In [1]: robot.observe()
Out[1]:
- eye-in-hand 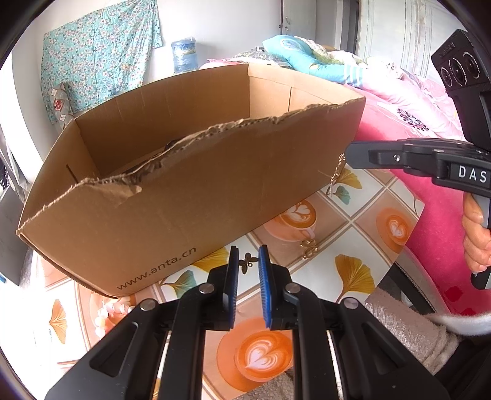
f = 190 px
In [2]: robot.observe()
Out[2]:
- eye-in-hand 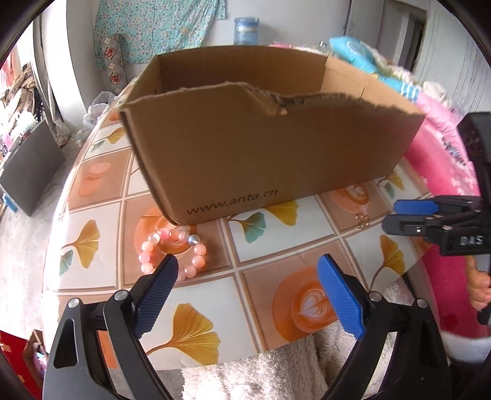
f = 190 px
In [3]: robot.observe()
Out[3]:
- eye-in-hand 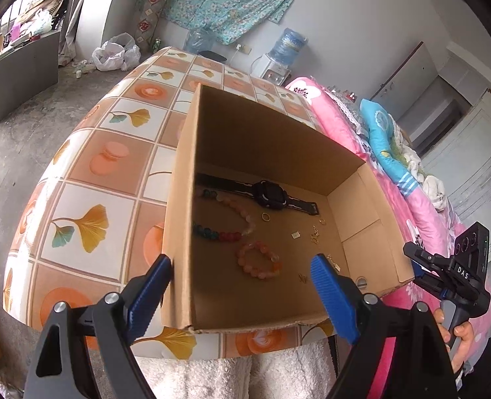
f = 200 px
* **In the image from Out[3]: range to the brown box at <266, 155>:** 10.9 in
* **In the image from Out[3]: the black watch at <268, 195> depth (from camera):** 11.0 in
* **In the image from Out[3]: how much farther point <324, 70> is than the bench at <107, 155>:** 61.5 in
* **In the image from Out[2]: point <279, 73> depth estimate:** 10.0 in
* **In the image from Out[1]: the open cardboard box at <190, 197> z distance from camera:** 4.0 in
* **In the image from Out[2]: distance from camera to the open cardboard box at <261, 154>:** 4.5 in
